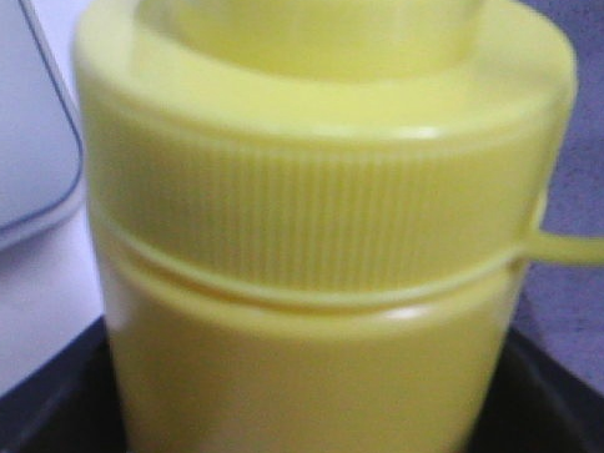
**Question:** Check whether the distance from the camera to the surface at (265, 335) is below 4 in.
(1) No
(2) Yes
**Answer:** 2

**Question:** Checking: how far is the surface at (558, 448) from my camera right now?
(1) 3.0 in
(2) 4.7 in
**Answer:** 1

**Question:** How far back from the lens is the surface at (399, 293)?
(1) 2.6 in
(2) 4.2 in
(3) 6.7 in
**Answer:** 1

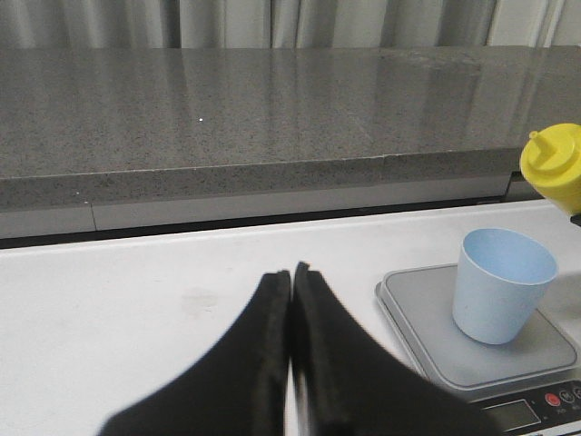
**Question:** Check whether the distance from the camera to the surface at (504, 34) is below 27 in.
(1) Yes
(2) No
**Answer:** 2

**Question:** Checking: how far is the cup at pixel (501, 295) from my camera right now?
(1) 10.0 in
(2) 14.0 in
**Answer:** 2

**Question:** How far back from the lens is the surface at (115, 254)?
(1) 21.3 in
(2) 5.2 in
(3) 10.5 in
(4) 2.6 in
**Answer:** 1

